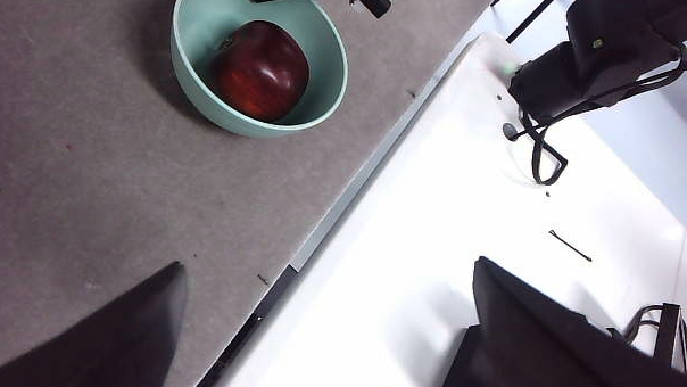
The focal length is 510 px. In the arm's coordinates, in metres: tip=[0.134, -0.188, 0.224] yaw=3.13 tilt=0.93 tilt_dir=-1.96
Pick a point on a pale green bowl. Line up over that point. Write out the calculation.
Pale green bowl: pixel (213, 7)
Going straight down, the gripper lands at: (171, 359)
Gap right in the image ≈ -0.010 m, ignoring height (the point only appears right of the landing spot because of the viewpoint)
Gap up in the image ≈ 0.222 m
Image right, in the arm's axes = (cos(yaw), sin(yaw)) = (cos(3.13), sin(3.13)) = (-1.000, 0.012)
Image up, in the arm's axes = (-sin(yaw), cos(yaw)) = (-0.012, -1.000)
Move = gap right * image right + gap up * image up = -0.010 * (-1.000, 0.012) + 0.222 * (-0.012, -1.000) = (0.007, -0.222) m
Target = tip + move = (0.134, -0.188) + (0.007, -0.222) = (0.141, -0.410) m
Length of the move = sqrt(0.007^2 + (-0.222)^2) = 0.222 m
Lined up before moving (within 0.02 m)? 0.222 >= 0.02, so no
